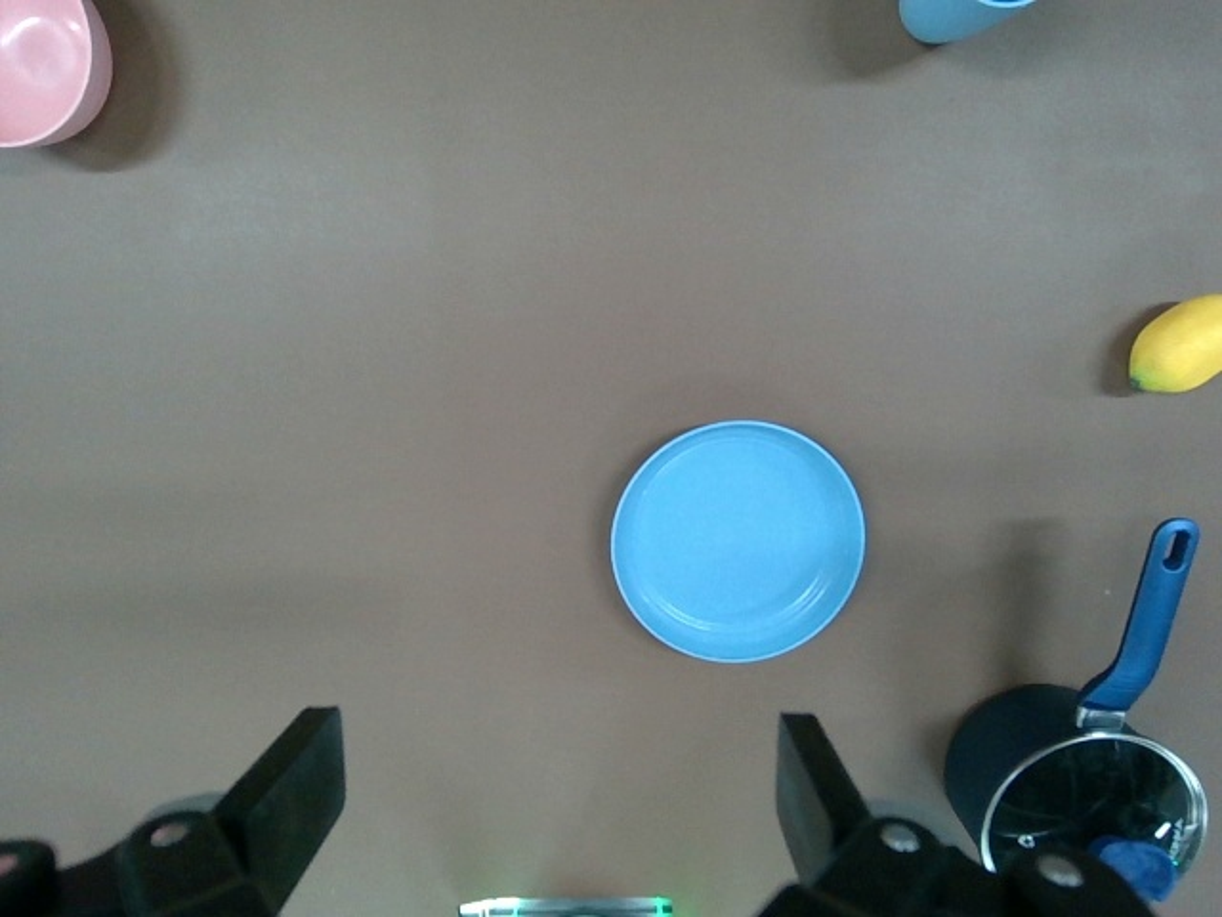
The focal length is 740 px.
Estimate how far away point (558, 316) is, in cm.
56.3
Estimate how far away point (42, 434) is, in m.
0.582
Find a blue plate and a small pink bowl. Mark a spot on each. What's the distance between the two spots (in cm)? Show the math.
Blue plate: pixel (739, 524), depth ≈ 59.2 cm
Small pink bowl: pixel (52, 39), depth ≈ 51.9 cm
Difference in the image plane ≈ 60.7 cm
Depth difference = 59.2 − 51.9 = 7.3 cm
Total distance = √(difference in the image plane² + depth difference²) = √(60.7² + 7.3²) = 61.1 cm
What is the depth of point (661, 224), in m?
0.549
